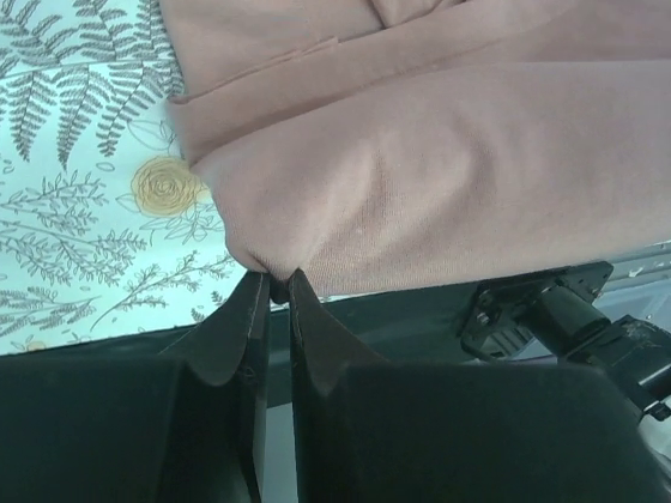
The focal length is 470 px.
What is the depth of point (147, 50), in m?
0.23
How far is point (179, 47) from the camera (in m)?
0.23
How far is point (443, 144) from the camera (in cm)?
17.2
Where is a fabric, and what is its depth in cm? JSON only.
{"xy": [475, 137], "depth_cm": 17.7}
